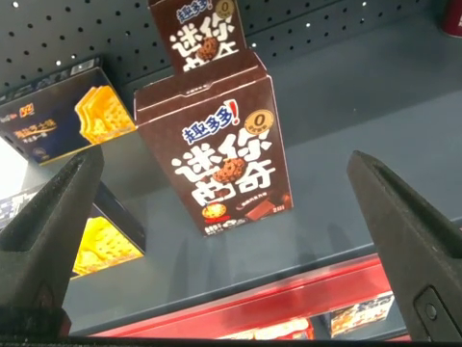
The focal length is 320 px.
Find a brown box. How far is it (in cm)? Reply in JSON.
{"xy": [207, 120], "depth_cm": 20.5}
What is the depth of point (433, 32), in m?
0.403
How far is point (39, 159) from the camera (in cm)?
46.7
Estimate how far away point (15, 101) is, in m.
0.397
